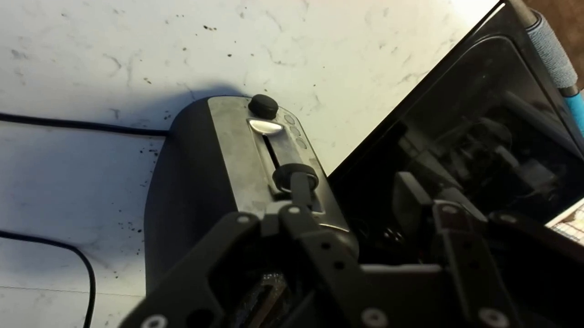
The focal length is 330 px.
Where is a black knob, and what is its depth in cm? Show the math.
Pixel: (262, 106)
Edge pixels: (251, 100), (276, 114)
Span in the image = √((276 - 251)² + (114 - 100)²) = 29 px
True span ≈ 2.7 cm
Depth = focal length × true span / span in the image = 330 × 2.7 / 29 = 30.7 cm
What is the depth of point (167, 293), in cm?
8.5
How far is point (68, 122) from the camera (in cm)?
32.0
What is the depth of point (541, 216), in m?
0.846
